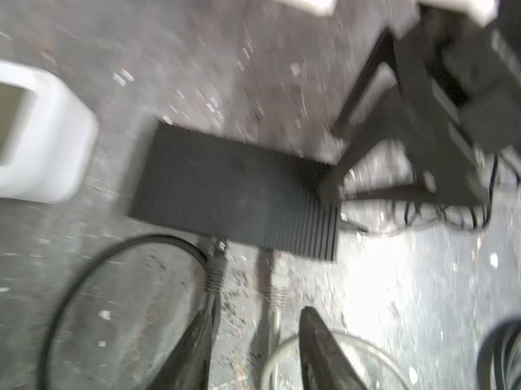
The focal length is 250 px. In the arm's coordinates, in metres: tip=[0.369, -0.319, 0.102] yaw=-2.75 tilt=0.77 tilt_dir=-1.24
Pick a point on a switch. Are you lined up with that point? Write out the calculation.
Switch: pixel (234, 198)
Spot straight below the gripper: (244, 299)
Gap right in the picture: about -0.008 m
Gap up in the picture: about 0.064 m
Picture right, in the arm's axes = (cos(yaw), sin(yaw)) = (cos(-2.75), sin(-2.75)) = (-0.924, -0.382)
Picture up, in the arm's axes = (-sin(yaw), cos(yaw)) = (0.382, -0.924)
Move = gap right * picture right + gap up * picture up = -0.008 * (-0.924, -0.382) + 0.064 * (0.382, -0.924) = (0.032, -0.056) m
New position = tip + move = (0.369, -0.319) + (0.032, -0.056) = (0.401, -0.375) m
Distance to move = sqrt(0.032^2 + (-0.056)^2) = 0.064 m
Lined up (within 0.02 m)? 0.064 >= 0.02, so no
